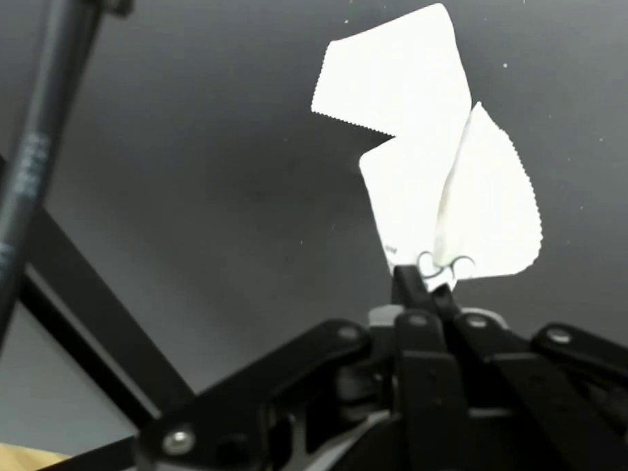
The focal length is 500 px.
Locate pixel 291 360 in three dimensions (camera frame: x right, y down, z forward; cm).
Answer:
(-0.5, 2.7, 10.9)

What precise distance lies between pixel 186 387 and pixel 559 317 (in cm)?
36.8

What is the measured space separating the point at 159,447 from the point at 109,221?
37.5 centimetres

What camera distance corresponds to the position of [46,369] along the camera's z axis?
19.36 inches

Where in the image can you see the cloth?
(416, 171)

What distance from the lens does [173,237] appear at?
1.420 feet

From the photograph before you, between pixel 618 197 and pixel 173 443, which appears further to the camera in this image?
pixel 618 197

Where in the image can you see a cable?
[4, 233]

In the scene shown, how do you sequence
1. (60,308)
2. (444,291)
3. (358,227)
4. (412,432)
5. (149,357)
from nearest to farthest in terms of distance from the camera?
(412,432), (444,291), (60,308), (149,357), (358,227)

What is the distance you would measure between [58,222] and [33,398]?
0.659ft

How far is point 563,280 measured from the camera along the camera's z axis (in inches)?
17.58

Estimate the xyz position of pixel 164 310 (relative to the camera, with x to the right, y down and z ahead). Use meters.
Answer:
(-0.136, 0.069, 0.464)

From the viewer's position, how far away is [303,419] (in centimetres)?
10.9

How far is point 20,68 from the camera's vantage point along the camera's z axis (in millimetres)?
375

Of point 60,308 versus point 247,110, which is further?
point 247,110

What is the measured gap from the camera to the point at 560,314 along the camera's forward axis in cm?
46.1

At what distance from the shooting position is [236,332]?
1.555 feet

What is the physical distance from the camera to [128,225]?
42.8 cm

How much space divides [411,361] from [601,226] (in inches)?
15.55
